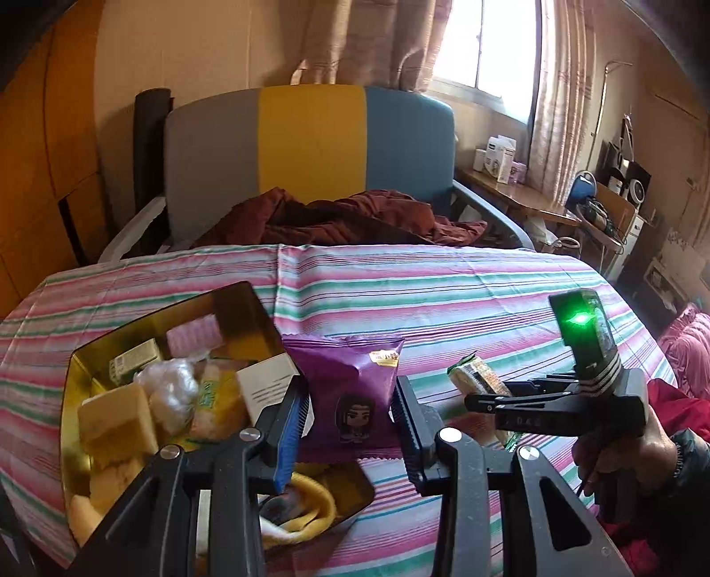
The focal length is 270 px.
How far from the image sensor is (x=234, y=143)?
0.758 metres

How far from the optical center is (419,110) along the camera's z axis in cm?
81.5

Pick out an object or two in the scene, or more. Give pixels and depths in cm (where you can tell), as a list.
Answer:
- dark red garment (346, 218): 58.5 cm
- cracker packet (473, 377): 25.4 cm
- purple snack packet (355, 391): 10.4 cm
- gold-lined tin box (76, 386)

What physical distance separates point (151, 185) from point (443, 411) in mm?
1189

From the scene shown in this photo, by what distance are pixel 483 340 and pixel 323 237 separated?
1.214 feet

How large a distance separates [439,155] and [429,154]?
1.86 inches

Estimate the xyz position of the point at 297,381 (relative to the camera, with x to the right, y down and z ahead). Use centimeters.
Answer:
(-2.1, 3.0, 11.1)

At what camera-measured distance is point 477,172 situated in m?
1.176

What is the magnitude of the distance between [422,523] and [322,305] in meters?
0.288

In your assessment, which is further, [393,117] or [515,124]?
[515,124]

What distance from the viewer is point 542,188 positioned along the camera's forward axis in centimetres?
118.8

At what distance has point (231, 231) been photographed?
21.53 inches

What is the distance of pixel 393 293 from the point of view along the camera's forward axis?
40.5 centimetres

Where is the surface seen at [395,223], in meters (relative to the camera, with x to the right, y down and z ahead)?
(0.106, -0.197, 0.596)

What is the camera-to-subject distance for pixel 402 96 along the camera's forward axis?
782mm

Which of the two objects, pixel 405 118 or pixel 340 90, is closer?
pixel 340 90

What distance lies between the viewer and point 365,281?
1.386 ft

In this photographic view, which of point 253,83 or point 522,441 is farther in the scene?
point 253,83
